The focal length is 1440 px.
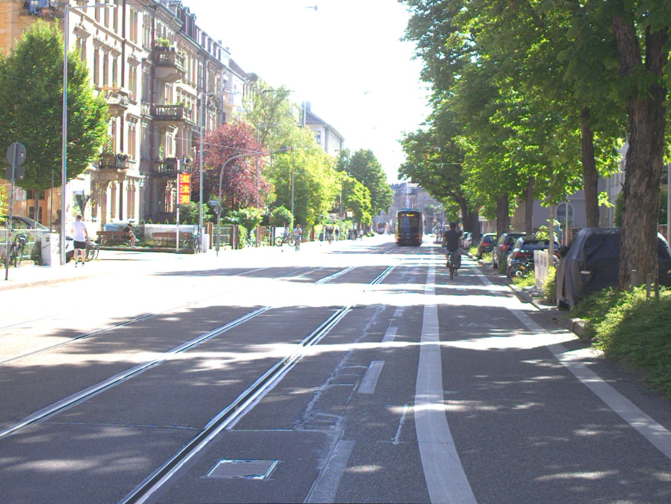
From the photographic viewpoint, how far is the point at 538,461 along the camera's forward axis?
9.25m

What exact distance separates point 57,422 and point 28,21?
63385 mm

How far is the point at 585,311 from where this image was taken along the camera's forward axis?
24.5m

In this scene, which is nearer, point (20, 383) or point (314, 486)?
point (314, 486)

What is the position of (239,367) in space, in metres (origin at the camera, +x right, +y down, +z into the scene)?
(-0.98, 1.18, 14.71)

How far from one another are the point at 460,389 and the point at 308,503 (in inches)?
215

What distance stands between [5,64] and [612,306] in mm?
42061

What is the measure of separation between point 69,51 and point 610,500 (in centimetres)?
5194

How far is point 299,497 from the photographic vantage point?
7.93 metres

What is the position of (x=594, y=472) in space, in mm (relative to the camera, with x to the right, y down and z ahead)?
(1605, 1356, 8950)

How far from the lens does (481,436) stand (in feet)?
33.7

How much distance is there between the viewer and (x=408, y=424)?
10.8m

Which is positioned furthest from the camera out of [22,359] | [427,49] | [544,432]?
[427,49]

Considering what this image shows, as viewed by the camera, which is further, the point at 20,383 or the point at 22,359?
the point at 22,359

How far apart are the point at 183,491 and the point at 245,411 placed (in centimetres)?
361

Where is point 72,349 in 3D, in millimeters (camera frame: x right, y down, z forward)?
(-2980, 1093, 16231)

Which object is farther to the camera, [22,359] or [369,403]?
[22,359]

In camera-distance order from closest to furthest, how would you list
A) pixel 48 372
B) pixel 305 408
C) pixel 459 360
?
pixel 305 408 < pixel 48 372 < pixel 459 360

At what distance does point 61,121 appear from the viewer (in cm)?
5646

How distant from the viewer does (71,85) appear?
56.6 meters

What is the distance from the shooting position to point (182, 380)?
13.3m

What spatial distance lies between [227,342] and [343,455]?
8.38m

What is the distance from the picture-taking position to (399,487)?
27.2 ft
